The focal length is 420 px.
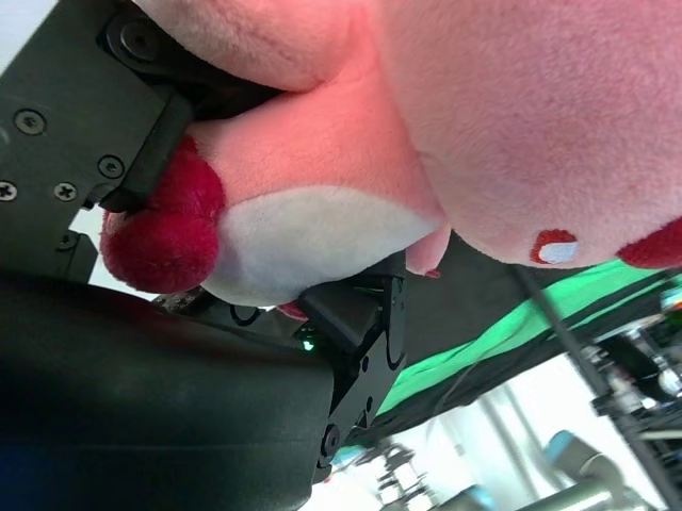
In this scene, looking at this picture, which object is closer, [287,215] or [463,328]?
[287,215]

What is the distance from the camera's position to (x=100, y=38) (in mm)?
64

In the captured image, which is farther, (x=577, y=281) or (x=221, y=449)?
(x=577, y=281)

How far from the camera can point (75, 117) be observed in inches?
2.44

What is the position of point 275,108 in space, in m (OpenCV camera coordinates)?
(-0.013, -0.030, 0.082)

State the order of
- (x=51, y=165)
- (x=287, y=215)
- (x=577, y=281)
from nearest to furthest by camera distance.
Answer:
(x=51, y=165) → (x=287, y=215) → (x=577, y=281)

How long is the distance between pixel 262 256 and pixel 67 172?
1.49 inches

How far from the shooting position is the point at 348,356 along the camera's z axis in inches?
4.60

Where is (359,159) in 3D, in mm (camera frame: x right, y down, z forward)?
(3, -18, 78)

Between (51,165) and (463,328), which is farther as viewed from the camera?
(463,328)

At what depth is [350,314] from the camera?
0.11 metres

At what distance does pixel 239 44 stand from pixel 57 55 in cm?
2.6

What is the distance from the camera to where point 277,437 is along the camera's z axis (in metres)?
0.07

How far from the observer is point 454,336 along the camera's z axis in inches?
29.98

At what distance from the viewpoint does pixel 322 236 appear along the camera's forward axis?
0.283ft

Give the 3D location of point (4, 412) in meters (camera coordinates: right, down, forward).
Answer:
(-0.039, 0.018, 0.048)

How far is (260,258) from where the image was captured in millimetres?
89

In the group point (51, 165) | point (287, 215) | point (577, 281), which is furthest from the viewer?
point (577, 281)

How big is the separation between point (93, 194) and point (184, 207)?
0.048ft

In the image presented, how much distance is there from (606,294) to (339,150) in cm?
98.4

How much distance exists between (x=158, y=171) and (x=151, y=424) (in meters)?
0.04

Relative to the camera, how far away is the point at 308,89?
79 millimetres

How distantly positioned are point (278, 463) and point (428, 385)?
3.036ft
